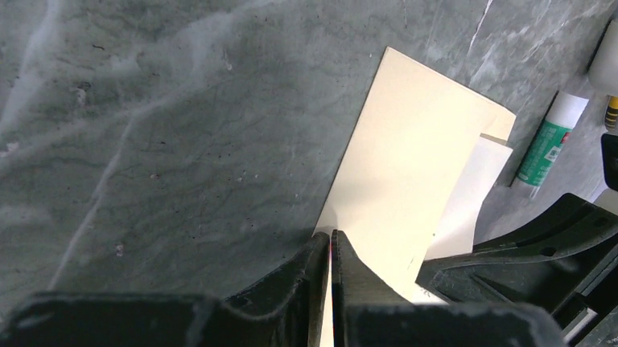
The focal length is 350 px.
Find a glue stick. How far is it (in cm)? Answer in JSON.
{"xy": [565, 112], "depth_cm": 24.0}
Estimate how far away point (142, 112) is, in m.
0.082
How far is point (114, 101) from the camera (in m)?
0.077
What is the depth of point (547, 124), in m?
0.249
